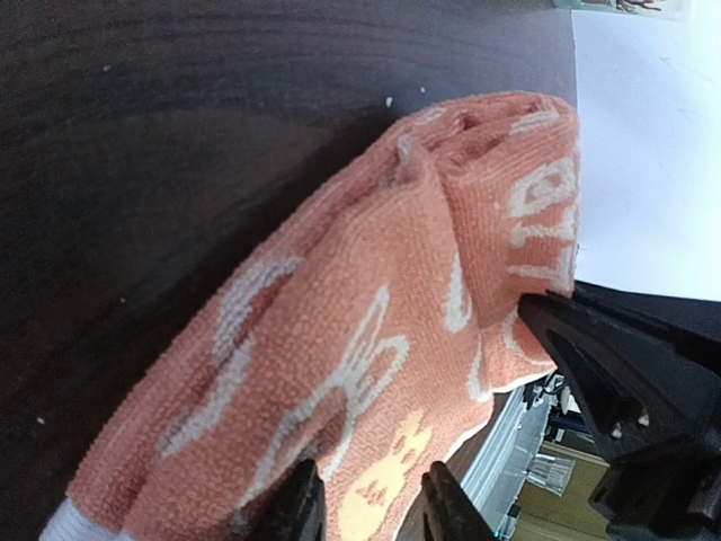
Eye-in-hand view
[request] The spot at pixel column 340, row 132 is how far from the spot at pixel column 261, row 72, in metres?
[reply] The distance is about 0.028 metres.
[request] Which of the spot at pixel column 478, row 198 and the spot at pixel column 617, row 161 is at the front, depth-wise?
[reply] the spot at pixel column 478, row 198
[request] Could you figure out which of the spot at pixel column 487, row 158 and the spot at pixel column 213, row 395 is farther away?
[reply] The spot at pixel column 487, row 158 is deeper.
[request] Which is at less depth: the spot at pixel column 435, row 388 or the spot at pixel column 261, row 72?
[reply] The spot at pixel column 261, row 72 is the nearer one.
[request] For the log: distance between the spot at pixel column 487, row 158 and the spot at pixel column 617, row 161, in metres?
[reply] Around 0.524 metres, point to point.
[request] From this vantage point, how far off is the spot at pixel column 340, row 132, in metres?
[reply] The spot at pixel column 340, row 132 sits about 0.093 metres away.
